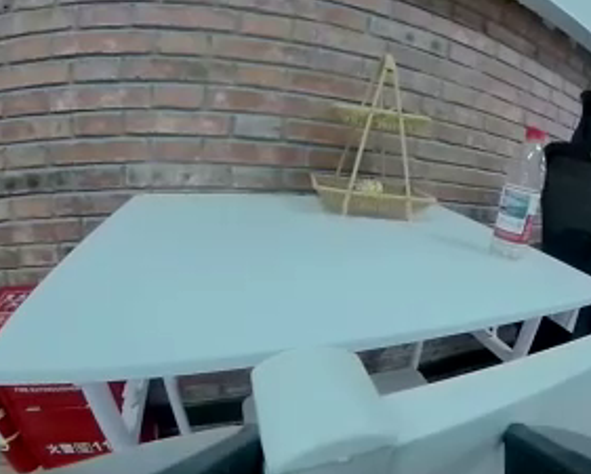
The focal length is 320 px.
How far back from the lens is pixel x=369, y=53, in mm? roughly 738 mm
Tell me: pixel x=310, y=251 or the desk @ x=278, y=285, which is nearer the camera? the desk @ x=278, y=285
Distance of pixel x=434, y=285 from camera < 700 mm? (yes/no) yes
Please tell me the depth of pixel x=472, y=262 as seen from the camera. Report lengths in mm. roughly 435 mm
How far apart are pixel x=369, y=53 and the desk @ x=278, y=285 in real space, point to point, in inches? roughly 26.4 in
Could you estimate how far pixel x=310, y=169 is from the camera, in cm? roughly 80.7 cm
